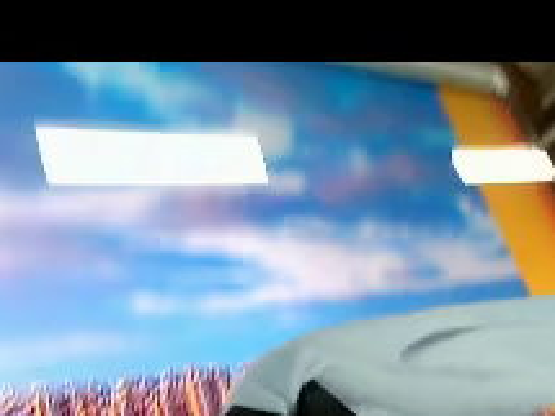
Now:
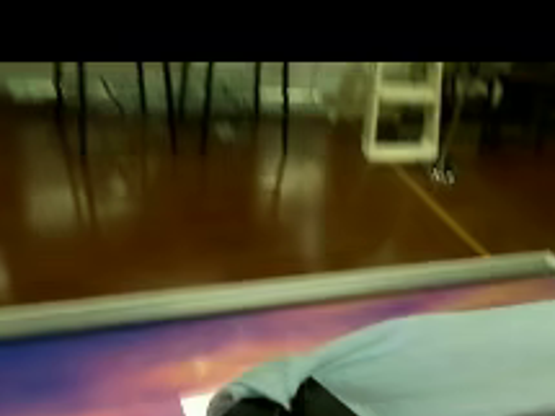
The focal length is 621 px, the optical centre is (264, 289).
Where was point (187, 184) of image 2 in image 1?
out of view
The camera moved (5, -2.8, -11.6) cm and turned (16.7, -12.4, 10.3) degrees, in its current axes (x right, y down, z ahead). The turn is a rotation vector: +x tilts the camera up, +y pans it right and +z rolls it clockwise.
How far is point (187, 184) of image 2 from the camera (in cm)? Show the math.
Same point in image 1: out of view, so can't triangulate
Depth ~ 147.3 cm
